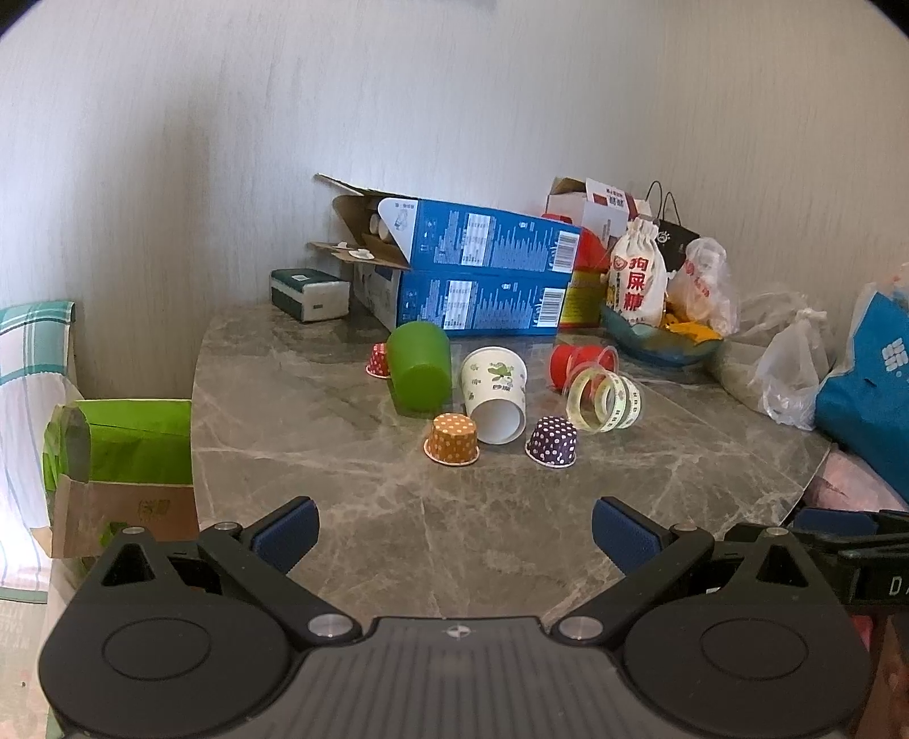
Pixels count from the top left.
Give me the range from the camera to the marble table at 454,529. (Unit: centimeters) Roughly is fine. 29
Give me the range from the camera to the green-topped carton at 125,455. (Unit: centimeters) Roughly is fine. 33
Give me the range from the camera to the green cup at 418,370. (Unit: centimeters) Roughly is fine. 41
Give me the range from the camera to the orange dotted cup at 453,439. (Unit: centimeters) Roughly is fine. 35
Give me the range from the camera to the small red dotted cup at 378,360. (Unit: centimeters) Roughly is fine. 49
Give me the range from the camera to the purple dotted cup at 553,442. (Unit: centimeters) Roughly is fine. 37
